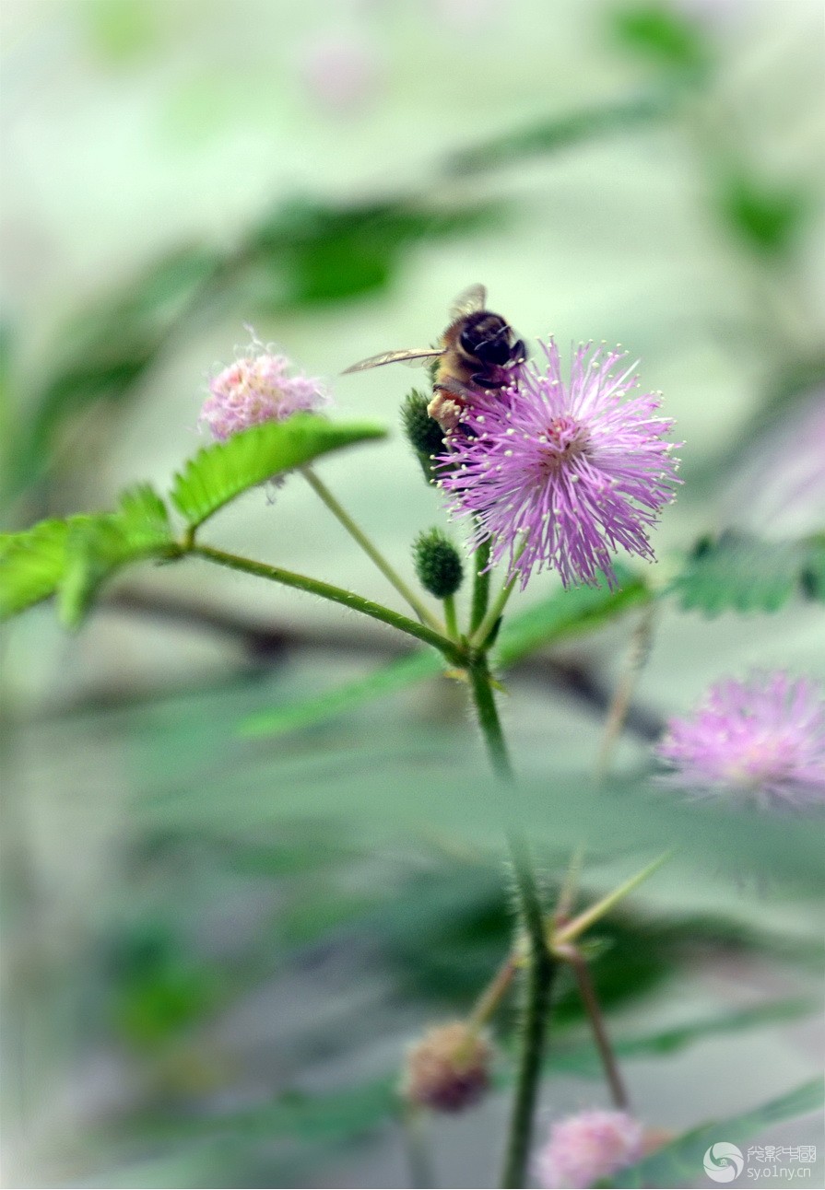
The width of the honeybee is 0.2 inches.
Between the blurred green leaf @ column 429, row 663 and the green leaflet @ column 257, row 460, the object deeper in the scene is the blurred green leaf.
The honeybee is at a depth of 4.6 inches.
